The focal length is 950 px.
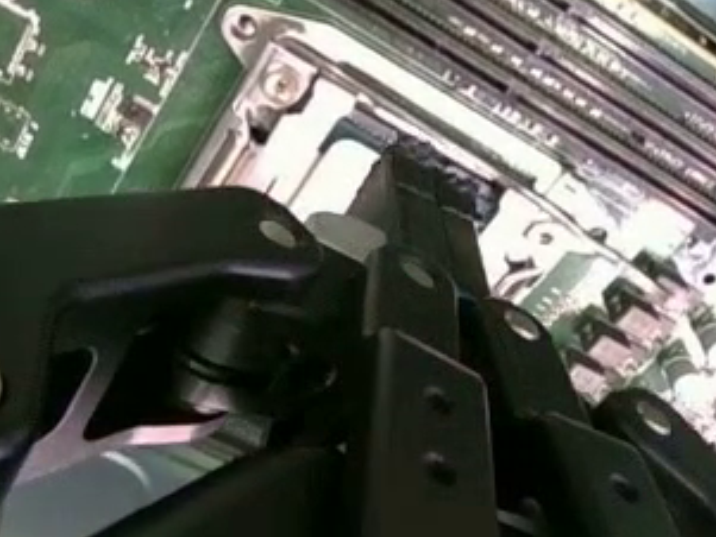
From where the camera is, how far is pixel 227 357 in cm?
10.7

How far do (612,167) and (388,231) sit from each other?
0.303 ft

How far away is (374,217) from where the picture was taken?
5.71 inches

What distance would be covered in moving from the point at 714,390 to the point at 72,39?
181 millimetres

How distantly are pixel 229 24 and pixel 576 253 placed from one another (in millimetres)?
96

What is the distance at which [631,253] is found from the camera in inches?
8.87

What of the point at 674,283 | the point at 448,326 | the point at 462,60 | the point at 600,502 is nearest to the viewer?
the point at 600,502

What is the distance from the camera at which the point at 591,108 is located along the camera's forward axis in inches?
8.03

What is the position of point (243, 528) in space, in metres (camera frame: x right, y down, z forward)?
(-0.009, 0.021, 0.076)

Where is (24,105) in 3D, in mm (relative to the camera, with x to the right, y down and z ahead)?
(-73, -36, 206)

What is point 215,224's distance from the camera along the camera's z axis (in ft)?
0.354

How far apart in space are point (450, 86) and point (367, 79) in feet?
0.058

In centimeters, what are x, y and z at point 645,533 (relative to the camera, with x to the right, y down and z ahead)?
(2.6, 2.4, 8.6)

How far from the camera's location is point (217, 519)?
0.075 metres

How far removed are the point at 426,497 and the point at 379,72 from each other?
135mm

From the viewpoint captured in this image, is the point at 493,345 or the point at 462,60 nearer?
the point at 493,345

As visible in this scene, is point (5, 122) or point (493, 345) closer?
point (493, 345)

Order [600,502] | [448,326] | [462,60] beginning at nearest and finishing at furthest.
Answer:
[600,502]
[448,326]
[462,60]

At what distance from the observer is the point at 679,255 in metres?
0.226

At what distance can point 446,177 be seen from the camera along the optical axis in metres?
0.158

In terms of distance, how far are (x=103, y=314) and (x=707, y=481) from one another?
0.232ft

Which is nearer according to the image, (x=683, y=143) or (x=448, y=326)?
(x=448, y=326)

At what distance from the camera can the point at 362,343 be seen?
100 millimetres
